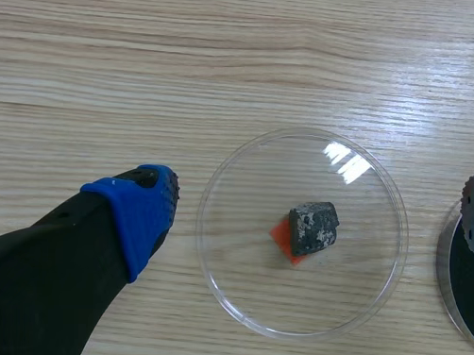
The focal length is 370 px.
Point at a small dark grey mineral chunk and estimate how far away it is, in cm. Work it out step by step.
Pixel: (313, 220)
Endpoints: (312, 203), (316, 251)
Size in pixels = √((316 - 312)² + (251 - 203)²) = 48 px
Actual size ≈ 2.1 cm
Distance = focal length · actual size / size in pixels = 370 · 2.1 / 48 = 16.2 cm
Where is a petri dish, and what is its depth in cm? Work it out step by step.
Pixel: (319, 297)
Endpoints: (196, 234), (407, 234)
Size in pixels = 407 - 196 = 211 px
Actual size ≈ 10.0 cm
Distance = focal length · actual size / size in pixels = 370 · 10.0 / 211 = 17.5 cm
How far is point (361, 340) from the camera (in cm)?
16.9
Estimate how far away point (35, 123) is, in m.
0.182
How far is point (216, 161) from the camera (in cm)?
18.2
